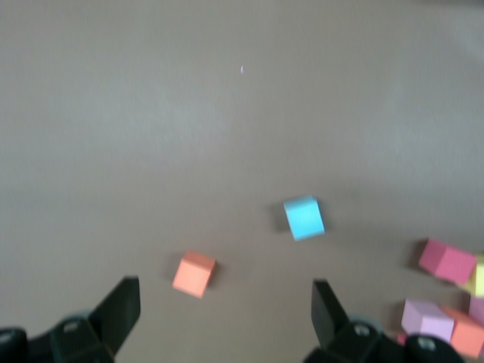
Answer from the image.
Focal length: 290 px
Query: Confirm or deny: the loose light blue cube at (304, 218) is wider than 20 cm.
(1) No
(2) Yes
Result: 1
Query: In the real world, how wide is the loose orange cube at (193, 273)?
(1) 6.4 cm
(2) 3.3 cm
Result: 1
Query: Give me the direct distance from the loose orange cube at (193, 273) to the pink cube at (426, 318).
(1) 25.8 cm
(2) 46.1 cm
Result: 2
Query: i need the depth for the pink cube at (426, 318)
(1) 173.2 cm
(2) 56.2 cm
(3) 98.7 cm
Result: 2
